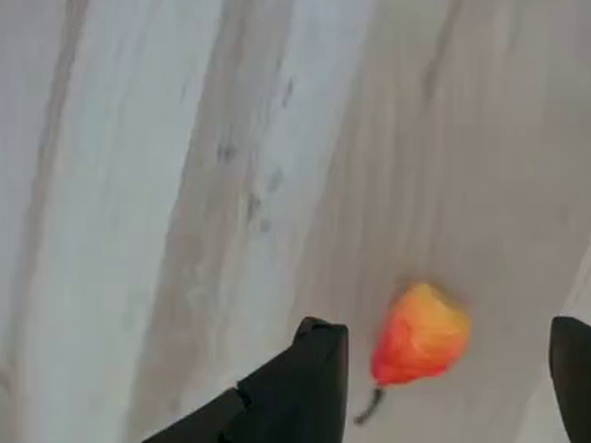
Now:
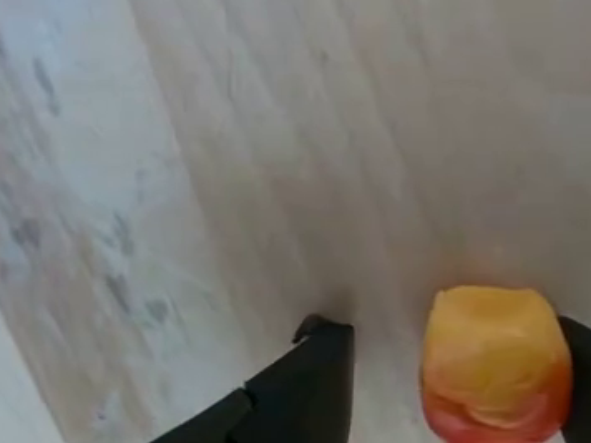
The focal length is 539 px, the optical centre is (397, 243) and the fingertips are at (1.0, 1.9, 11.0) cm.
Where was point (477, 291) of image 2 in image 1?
[429, 298]
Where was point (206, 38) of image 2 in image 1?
[378, 109]
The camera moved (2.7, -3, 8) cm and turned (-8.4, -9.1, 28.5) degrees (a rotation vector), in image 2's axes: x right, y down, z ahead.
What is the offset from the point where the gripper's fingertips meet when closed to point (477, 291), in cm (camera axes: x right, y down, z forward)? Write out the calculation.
Same point in image 1: (429, 298)
Lens distortion: small
Without the rotation = (429, 298) rotated by (8.4, 9.1, -28.5) degrees = (517, 179)
Shift in y = 179 - 291 = -112 px
Pixels from centre = 179 - 243 = -64 px
Depth = (focal length · move down - pixels from centre · move ahead) / shift = (539 · (-3) - (-64) · 8) / (-112) = (-1617 - (-512)) / (-112) = -1105 / (-112) = 9.9 cm
Right of the camera = (x - centre x) · depth / focal length = (477 - 397) · 9.9 / 539 = 1.5 cm
Down from the camera = (y - centre y) · depth / focal length = (291 - 243) · 9.9 / 539 = 0.9 cm
From the fingertips = (right, down, depth) - fingertips = (1.5, 0.9, 9.9) - (1.0, 1.9, 11.0) = (0.5, -1.0, -1.1) cm
Between the fingers? maybe
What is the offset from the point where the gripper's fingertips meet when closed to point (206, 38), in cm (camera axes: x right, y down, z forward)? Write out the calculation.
Same point in image 1: (378, 109)
Lens distortion: small
Without the rotation = (378, 109) rotated by (8.4, 9.1, -28.5) degrees = (377, 31)
Shift in x = 377 - 206 = 171 px
Pixels from centre = 377 - 397 = -20 px
Depth = (focal length · move right - pixels from centre · move ahead) / shift = (539 · 2.7 - (-20) · 8) / 171 = (1455.3 - (-160)) / 171 = 1615.3 / 171 = 9.4 cm
Right of the camera = (x - centre x) · depth / focal length = (206 - 397) · 9.4 / 539 = -3.3 cm
Down from the camera = (y - centre y) · depth / focal length = (38 - 243) · 9.4 / 539 = -3.6 cm
From the fingertips = (right, down, depth) - fingertips = (-3.3, -3.6, 9.4) - (1.0, 1.9, 11.0) = (-4.3, -5.5, -1.6) cm
Between the fingers? no
